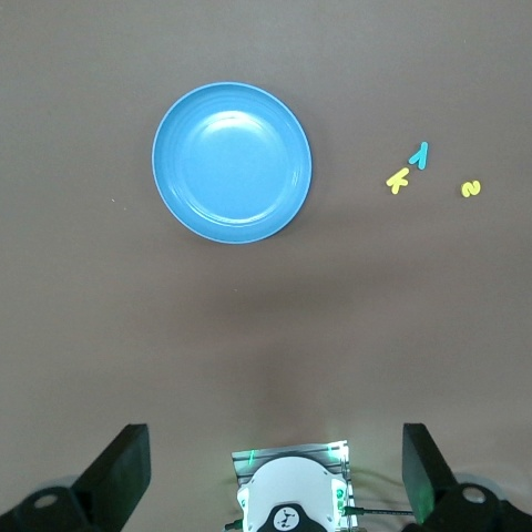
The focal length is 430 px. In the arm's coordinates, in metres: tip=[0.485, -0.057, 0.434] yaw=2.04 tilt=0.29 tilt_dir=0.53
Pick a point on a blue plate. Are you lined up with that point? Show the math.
Blue plate: at (231, 155)
Where the gripper would land: (289, 198)
Gap right in the image ≈ -0.073 m
Gap up in the image ≈ 0.054 m
Image right, in the arm's axes = (cos(yaw), sin(yaw)) = (cos(2.04), sin(2.04)) = (-0.452, 0.892)
Image up, in the arm's axes = (-sin(yaw), cos(yaw)) = (-0.892, -0.452)
Move = gap right · image right + gap up · image up = -0.073 · (-0.452, 0.892) + 0.054 · (-0.892, -0.452) = (-0.015, -0.090) m
New position = tip + move = (0.485, -0.057) + (-0.015, -0.090) = (0.470, -0.147) m
Length of the move = √((-0.015)² + (-0.090)²) = 0.091 m
Lined up (within 0.02 m)? 0.091 ≥ 0.02, so no
